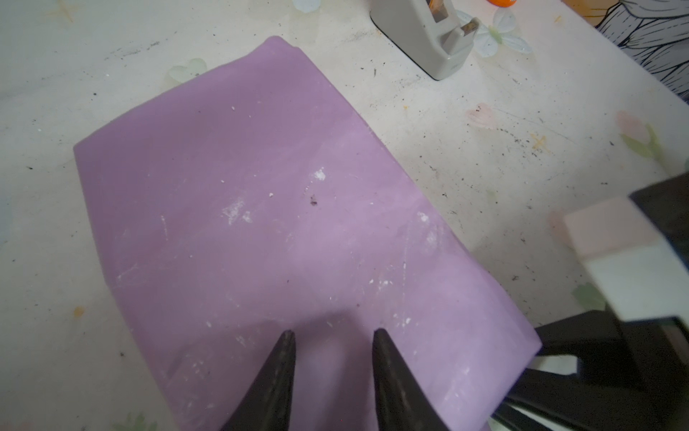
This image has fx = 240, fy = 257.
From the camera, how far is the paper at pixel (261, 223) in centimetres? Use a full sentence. The paper at pixel (261, 223) lies at roughly 11.0 cm from the camera.
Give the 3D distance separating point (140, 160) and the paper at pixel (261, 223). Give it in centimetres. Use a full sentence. A straight line from point (140, 160) to the paper at pixel (261, 223) would be 6.7 cm long.
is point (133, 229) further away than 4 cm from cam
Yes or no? yes
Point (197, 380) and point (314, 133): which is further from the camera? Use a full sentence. Given point (197, 380) and point (314, 133), the farther one from the lens is point (314, 133).
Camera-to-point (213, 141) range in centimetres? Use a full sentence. Along the camera's viewing axis, point (213, 141) is 12.2 cm out.
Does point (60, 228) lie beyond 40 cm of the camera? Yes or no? no
